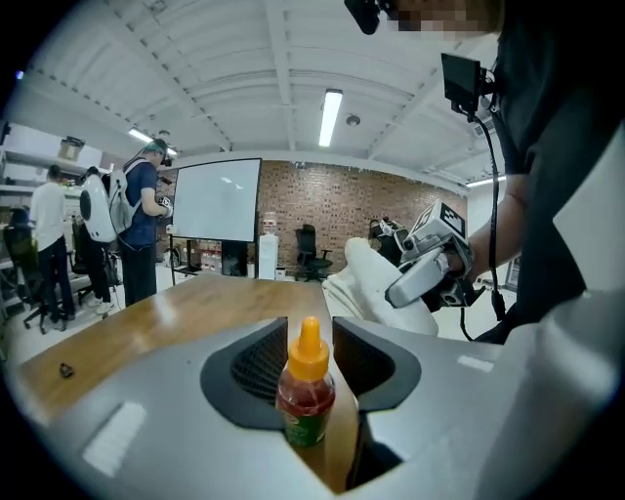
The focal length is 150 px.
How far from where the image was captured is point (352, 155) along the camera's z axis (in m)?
3.071

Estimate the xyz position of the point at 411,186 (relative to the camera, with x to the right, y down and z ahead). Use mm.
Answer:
(2544, -1559, 3197)

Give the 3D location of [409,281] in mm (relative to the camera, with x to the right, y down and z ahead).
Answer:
(114, 41, 152)

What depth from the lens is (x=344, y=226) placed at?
3.178 meters

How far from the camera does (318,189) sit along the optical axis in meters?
3.102

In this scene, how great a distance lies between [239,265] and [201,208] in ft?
4.899

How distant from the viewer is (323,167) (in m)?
3.076

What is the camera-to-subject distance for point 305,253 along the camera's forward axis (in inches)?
104.21

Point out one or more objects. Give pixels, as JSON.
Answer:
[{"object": "bottle", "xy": [305, 392]}]

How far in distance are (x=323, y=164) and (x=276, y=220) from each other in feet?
5.417

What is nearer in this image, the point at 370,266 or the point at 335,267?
the point at 370,266

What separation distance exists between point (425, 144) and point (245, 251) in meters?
4.366

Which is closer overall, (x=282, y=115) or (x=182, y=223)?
(x=182, y=223)

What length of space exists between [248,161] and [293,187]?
1.746 metres

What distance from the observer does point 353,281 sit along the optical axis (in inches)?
7.01

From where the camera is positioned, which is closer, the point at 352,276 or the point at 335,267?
the point at 352,276

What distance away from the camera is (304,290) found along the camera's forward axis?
0.590 metres

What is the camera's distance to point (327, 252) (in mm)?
3075
